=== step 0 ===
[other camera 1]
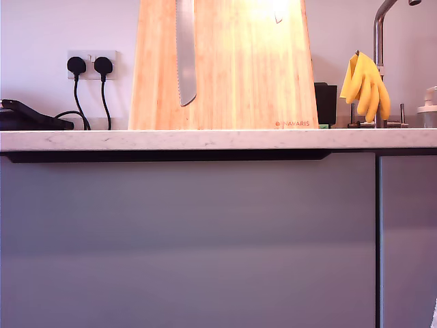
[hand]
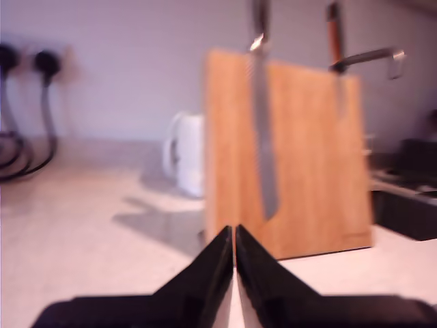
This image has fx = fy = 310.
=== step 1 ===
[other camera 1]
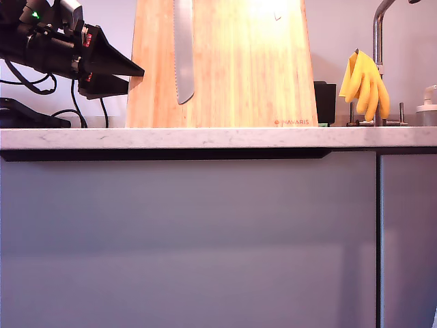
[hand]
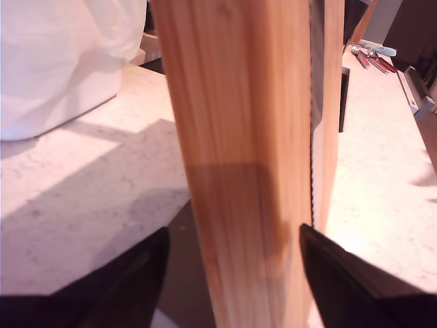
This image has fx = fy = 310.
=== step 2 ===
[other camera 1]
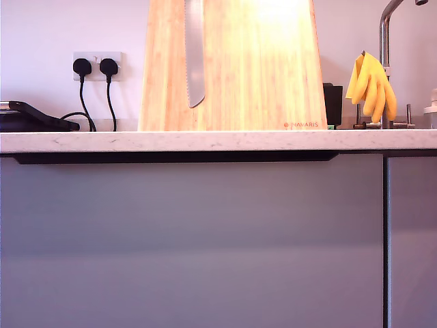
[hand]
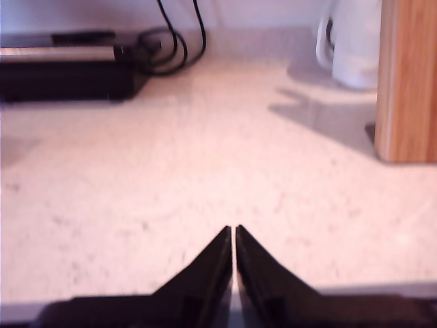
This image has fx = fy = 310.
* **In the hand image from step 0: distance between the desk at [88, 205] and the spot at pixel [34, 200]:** 8.9 centimetres
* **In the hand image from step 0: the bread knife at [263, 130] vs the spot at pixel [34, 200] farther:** The spot at pixel [34, 200]
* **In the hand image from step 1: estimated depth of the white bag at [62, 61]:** 29.3 centimetres
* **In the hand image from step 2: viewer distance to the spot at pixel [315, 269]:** 19.9 centimetres
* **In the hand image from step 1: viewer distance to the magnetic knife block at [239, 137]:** 10.2 centimetres
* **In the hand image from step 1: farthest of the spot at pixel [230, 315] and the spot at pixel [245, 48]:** The spot at pixel [230, 315]
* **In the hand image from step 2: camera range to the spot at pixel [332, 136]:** 39.1 centimetres
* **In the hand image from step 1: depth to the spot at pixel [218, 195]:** 11.5 centimetres
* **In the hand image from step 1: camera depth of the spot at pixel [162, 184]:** 29.6 centimetres
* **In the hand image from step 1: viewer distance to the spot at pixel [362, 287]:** 8.2 centimetres
